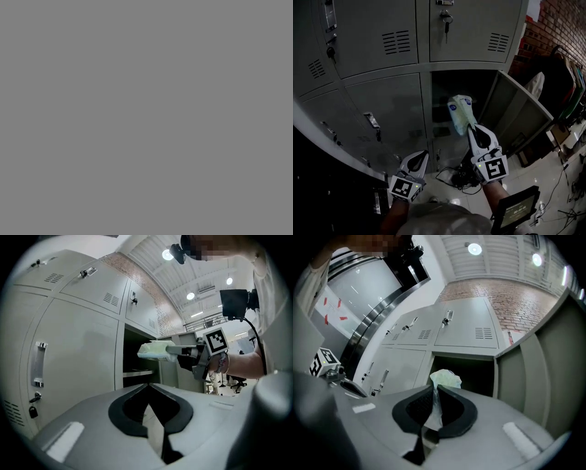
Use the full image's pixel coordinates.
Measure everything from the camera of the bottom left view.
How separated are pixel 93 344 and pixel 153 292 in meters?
2.471

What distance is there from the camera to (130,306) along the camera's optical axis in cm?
33.0

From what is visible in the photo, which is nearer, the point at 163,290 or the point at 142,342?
the point at 142,342

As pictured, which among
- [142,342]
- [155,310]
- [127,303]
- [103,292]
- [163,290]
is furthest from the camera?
[163,290]

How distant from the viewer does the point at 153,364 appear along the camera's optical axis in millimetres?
454

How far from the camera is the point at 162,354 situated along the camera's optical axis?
9.45 inches

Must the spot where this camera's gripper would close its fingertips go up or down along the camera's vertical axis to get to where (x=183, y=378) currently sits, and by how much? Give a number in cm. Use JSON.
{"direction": "down", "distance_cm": 9.7}

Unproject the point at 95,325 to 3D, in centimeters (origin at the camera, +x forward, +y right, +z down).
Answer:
(18.9, -16.7, -8.7)

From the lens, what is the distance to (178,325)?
127.12 inches

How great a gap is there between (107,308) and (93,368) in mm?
226

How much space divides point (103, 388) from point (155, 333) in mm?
416

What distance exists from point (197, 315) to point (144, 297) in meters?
5.654

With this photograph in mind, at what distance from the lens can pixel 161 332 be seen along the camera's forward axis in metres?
1.512

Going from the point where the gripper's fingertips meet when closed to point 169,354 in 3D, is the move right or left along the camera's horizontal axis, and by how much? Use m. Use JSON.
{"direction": "right", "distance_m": 0.069}

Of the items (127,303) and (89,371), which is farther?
(127,303)

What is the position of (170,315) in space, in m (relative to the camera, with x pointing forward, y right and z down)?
(2.497, 0.946, -1.440)

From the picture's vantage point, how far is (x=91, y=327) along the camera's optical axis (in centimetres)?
17.5

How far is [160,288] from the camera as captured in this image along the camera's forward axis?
2.634 metres

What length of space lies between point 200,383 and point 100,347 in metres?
0.496

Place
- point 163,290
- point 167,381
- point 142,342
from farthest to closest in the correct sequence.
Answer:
point 163,290 > point 142,342 > point 167,381

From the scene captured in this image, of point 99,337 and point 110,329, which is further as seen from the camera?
point 110,329

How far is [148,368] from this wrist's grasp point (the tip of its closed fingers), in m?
0.371

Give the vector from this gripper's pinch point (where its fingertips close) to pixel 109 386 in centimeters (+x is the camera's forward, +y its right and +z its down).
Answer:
(7.5, -12.4, 5.2)

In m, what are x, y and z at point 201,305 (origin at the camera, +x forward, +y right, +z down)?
(3.532, 3.880, -3.241)

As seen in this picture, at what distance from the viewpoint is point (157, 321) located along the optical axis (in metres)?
0.528

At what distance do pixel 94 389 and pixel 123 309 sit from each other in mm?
338

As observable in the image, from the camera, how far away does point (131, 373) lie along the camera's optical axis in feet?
1.005
